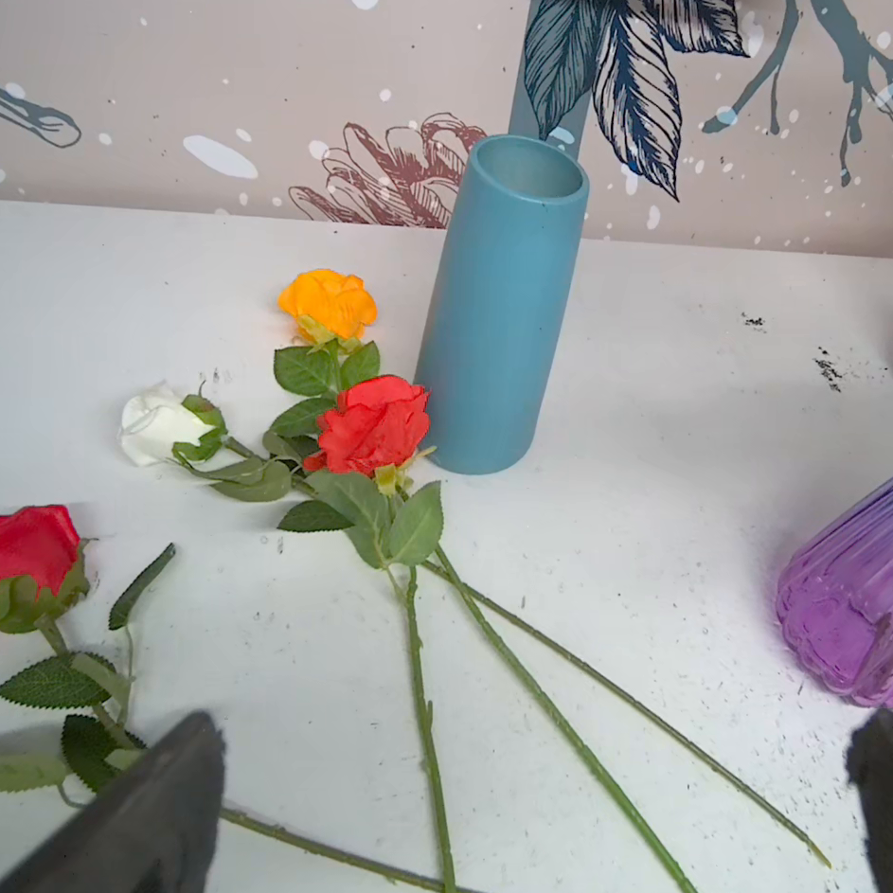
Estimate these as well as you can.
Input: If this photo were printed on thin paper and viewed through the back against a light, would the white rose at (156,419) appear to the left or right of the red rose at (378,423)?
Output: right
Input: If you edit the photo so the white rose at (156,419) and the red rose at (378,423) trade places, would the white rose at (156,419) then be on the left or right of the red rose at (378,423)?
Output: right
